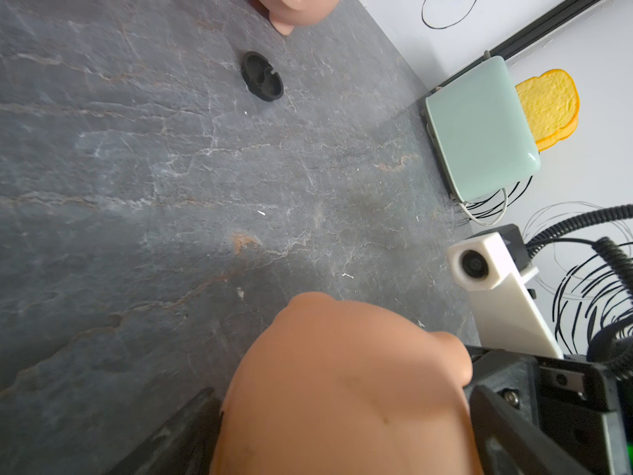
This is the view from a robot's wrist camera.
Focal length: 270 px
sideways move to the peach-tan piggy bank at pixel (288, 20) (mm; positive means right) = -47
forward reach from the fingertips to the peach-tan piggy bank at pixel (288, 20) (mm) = 227
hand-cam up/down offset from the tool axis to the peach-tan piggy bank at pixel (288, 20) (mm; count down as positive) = -144
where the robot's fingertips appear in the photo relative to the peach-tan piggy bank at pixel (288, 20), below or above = below
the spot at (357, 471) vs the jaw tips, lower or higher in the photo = lower
